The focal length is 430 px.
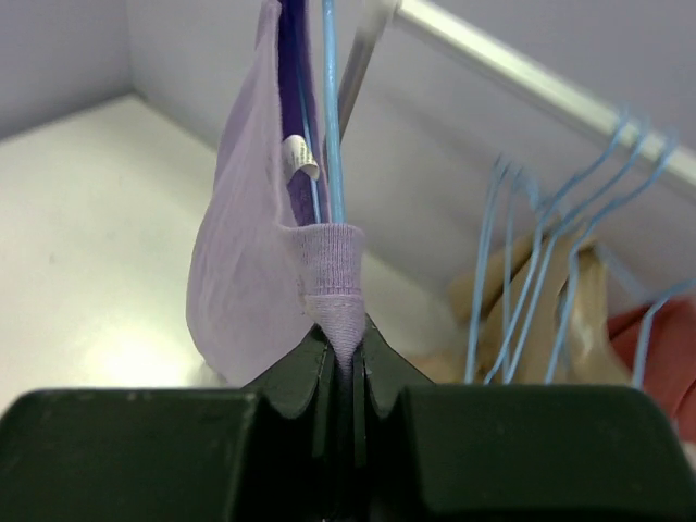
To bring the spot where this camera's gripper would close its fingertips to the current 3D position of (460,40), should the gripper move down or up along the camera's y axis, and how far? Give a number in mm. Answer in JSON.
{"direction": "up", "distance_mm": 191}

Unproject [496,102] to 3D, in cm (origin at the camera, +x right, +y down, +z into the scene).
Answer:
(20.4, -20.9, 57.0)

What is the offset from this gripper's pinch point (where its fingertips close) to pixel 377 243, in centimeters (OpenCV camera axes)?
(6.4, -5.2, 67.4)

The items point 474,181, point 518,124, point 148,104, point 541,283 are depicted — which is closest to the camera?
point 541,283

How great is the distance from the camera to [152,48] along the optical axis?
33.54 inches

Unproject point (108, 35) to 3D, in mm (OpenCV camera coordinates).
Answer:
(-464, -440, 833)

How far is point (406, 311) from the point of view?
74.4 centimetres

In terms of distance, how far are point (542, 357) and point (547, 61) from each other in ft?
1.15

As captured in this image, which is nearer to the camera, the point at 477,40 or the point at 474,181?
the point at 477,40

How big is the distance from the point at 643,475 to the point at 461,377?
63.9cm

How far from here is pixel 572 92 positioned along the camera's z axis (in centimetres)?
31.2

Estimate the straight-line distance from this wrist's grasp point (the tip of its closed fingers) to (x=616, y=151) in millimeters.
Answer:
272

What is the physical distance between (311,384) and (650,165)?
323mm

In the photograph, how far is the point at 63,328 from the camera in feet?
1.85

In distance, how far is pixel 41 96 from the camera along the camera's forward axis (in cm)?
79.0

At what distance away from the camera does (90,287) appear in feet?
2.00

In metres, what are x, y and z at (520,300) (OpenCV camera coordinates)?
(0.207, 0.049, 0.502)

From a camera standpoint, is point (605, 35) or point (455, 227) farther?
point (455, 227)

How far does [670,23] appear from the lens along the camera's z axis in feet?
1.43

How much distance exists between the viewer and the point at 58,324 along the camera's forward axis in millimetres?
564

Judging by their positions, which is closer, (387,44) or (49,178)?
(387,44)

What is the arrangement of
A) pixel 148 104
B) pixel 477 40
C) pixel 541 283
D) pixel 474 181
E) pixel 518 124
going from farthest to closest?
pixel 148 104 → pixel 474 181 → pixel 518 124 → pixel 541 283 → pixel 477 40

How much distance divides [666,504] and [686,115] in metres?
0.60

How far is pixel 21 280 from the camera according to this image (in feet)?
1.94

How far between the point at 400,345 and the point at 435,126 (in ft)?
1.13

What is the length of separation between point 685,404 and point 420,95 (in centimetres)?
48.4

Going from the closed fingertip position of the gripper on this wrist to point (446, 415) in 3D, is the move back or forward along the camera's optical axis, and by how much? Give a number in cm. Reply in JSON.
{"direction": "back", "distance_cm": 11.5}
